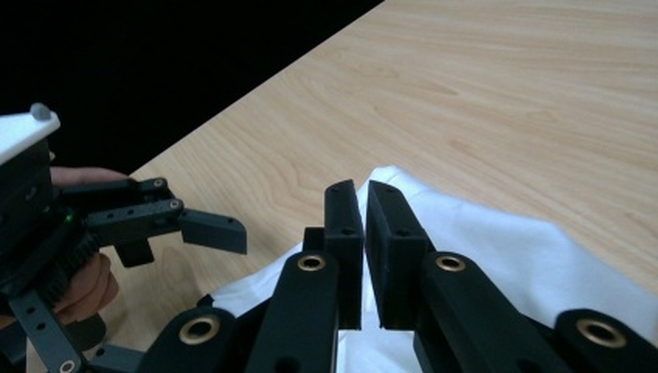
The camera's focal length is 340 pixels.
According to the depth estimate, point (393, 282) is 8 cm from the camera.
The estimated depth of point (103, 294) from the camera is 19 cm.
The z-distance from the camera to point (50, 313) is 14 cm.
